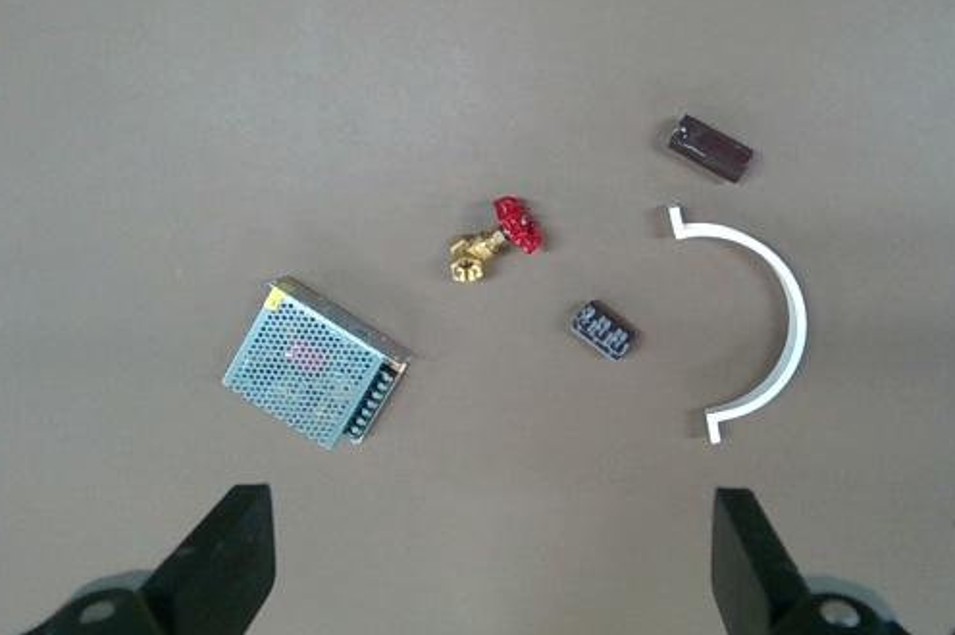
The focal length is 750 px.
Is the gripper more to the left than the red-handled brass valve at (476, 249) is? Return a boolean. False
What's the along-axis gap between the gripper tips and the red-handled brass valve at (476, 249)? 442 mm
